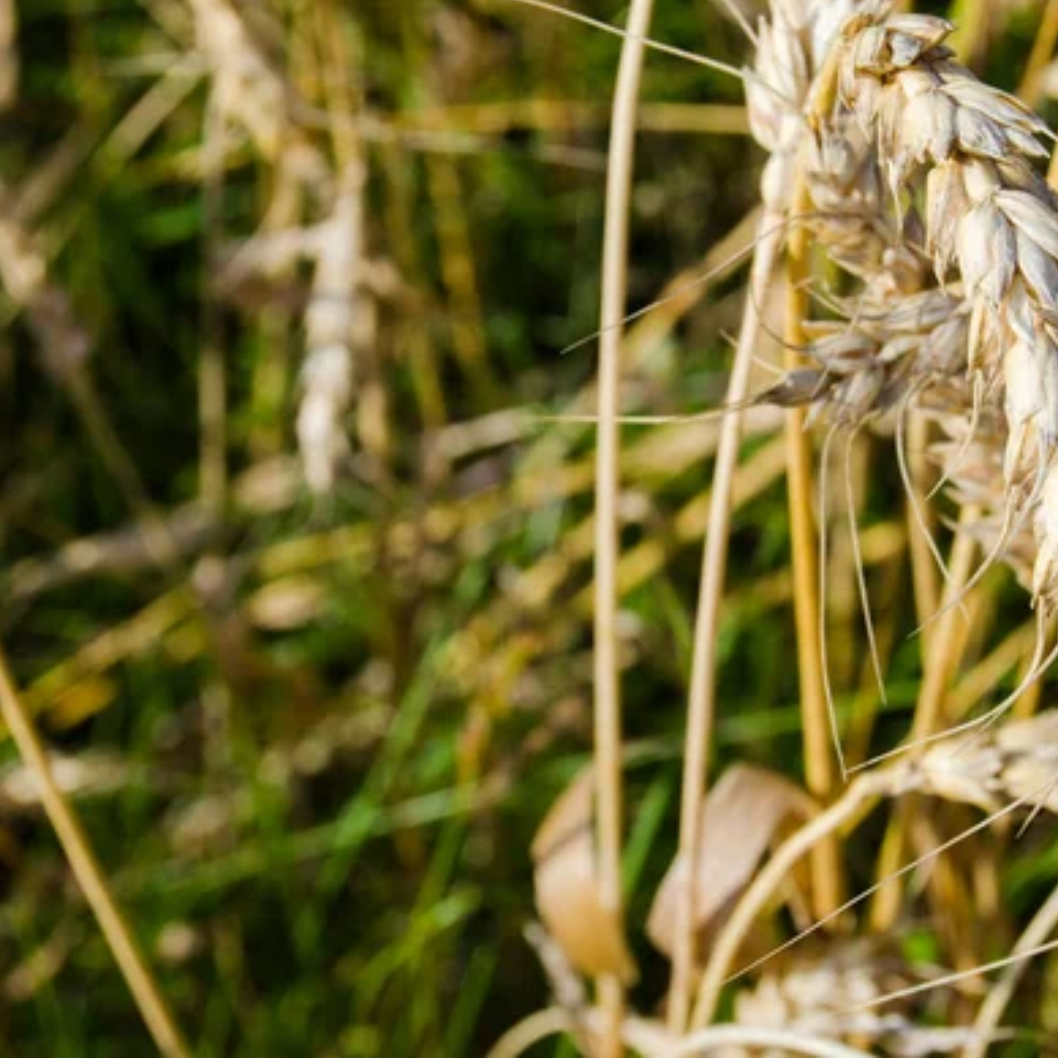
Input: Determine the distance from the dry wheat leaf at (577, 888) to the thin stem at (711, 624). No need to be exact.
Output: 6 cm.
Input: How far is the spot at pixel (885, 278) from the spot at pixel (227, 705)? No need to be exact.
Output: 21 cm.
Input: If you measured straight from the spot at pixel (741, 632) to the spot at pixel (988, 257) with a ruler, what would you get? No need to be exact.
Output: 22 cm.
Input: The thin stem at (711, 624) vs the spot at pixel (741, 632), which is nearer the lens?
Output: The thin stem at (711, 624).
